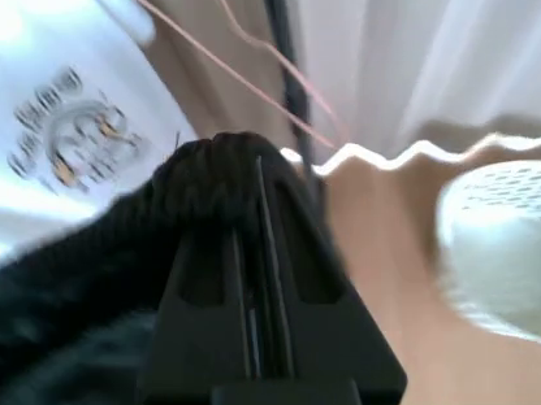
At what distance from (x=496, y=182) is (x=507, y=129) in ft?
0.831

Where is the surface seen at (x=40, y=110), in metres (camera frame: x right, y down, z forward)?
(-0.333, -0.134, 0.578)

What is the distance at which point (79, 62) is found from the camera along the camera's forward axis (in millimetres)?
591

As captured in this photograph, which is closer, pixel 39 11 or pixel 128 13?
pixel 39 11

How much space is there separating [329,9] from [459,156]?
0.803 meters

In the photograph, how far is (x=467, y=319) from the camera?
3.869 feet

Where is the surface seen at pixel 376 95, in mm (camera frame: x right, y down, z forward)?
(251, -258, 1058)

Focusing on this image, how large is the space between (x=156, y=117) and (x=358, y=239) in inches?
29.77

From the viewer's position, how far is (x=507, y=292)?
1.196 m

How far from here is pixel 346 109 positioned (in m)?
1.131

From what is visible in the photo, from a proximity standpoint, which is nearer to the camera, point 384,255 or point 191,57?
point 191,57

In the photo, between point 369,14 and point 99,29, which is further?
point 369,14

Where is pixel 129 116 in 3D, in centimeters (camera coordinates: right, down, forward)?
(-24.9, -15.3, 72.6)

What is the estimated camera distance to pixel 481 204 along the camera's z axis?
3.933 ft

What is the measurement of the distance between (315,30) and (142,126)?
1.175 ft

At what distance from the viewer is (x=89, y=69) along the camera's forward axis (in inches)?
23.99

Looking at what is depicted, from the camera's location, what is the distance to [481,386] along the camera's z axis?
1.159 metres

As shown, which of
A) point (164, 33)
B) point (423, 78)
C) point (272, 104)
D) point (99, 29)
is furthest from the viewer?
point (272, 104)

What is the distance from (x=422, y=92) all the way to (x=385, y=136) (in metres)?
0.240

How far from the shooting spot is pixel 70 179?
27.19 inches

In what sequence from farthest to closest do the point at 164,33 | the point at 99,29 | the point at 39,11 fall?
the point at 164,33, the point at 99,29, the point at 39,11

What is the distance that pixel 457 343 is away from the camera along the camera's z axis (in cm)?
119.8

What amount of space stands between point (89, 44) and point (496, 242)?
1.144 metres
